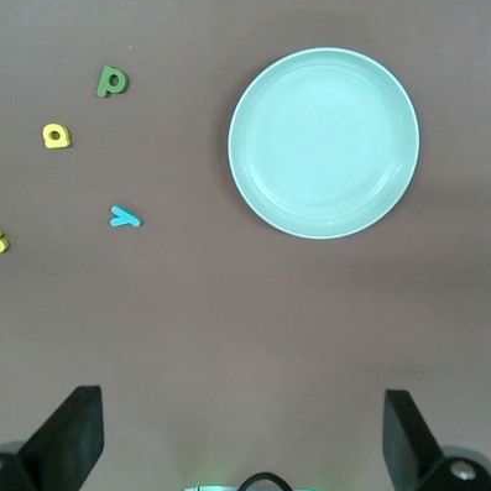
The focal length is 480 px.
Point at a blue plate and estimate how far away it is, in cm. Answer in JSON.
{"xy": [323, 131], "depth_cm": 51.2}
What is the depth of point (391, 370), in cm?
61.3
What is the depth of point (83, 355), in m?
0.60
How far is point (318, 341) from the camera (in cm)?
59.7
